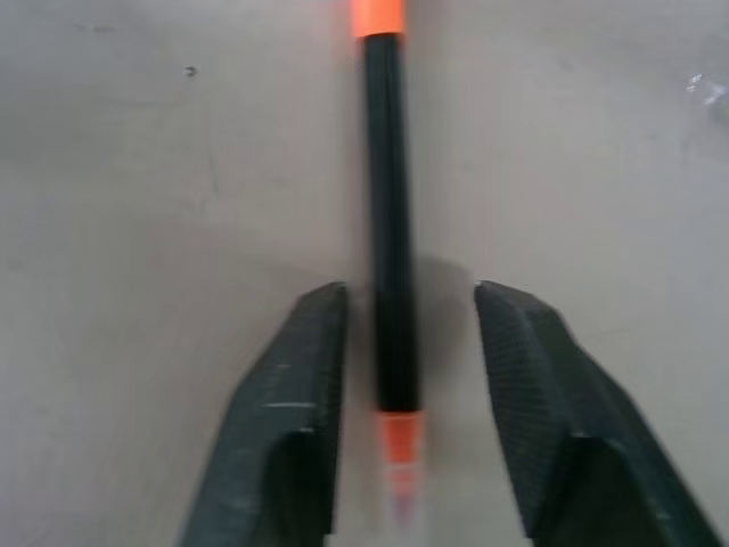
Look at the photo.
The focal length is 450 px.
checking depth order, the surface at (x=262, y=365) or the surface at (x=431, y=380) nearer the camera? the surface at (x=262, y=365)
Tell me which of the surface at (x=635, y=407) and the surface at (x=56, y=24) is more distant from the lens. the surface at (x=56, y=24)
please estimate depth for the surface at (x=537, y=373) 0.067 m
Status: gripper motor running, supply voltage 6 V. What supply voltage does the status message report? The reported supply voltage is 6 V.
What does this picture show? A slim black stick-like object with orange parts at both ends lies between two dark gripper fingers over a plain greyish surface.
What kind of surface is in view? It is a plain, light greyish surface with a few small marks.
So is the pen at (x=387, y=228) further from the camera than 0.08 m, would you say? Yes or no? yes
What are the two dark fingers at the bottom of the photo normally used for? Gripping and picking up objects
